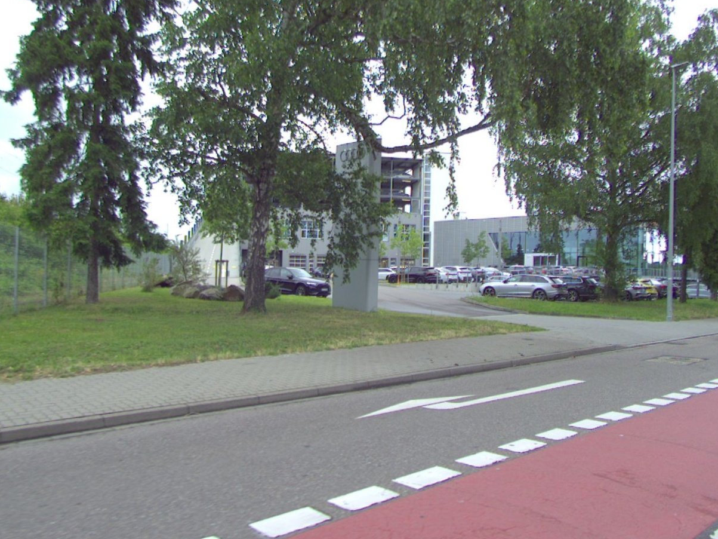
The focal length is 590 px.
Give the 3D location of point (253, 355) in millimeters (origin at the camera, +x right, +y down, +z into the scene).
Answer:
(-1847, 1446, 10156)

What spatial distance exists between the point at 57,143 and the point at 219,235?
10398mm

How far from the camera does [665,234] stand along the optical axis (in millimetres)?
29077

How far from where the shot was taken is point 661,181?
28018 mm

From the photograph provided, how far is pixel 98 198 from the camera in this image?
17457mm

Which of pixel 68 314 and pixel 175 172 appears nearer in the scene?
pixel 68 314

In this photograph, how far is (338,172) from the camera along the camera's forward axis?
1738 cm

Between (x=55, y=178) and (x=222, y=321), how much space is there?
8.49m

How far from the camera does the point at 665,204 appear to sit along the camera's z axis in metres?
29.2

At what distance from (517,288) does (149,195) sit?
22.0 metres

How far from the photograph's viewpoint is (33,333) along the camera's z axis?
10628 mm

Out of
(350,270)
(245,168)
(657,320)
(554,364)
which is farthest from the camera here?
(657,320)

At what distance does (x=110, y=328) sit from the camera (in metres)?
12.0

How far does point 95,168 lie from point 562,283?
2457cm

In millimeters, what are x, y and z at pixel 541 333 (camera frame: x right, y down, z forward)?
(4780, 1649, 16381)

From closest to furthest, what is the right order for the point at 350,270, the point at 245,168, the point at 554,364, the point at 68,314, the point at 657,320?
the point at 554,364
the point at 68,314
the point at 245,168
the point at 350,270
the point at 657,320

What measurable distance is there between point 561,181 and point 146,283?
20624 mm

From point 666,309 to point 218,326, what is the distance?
2271 centimetres

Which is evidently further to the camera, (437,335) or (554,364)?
(437,335)

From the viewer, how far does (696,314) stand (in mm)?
28950

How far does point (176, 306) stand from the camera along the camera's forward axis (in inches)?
654

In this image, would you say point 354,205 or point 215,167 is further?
point 354,205

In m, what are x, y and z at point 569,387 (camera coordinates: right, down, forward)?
(3.04, 1.66, 9.08)
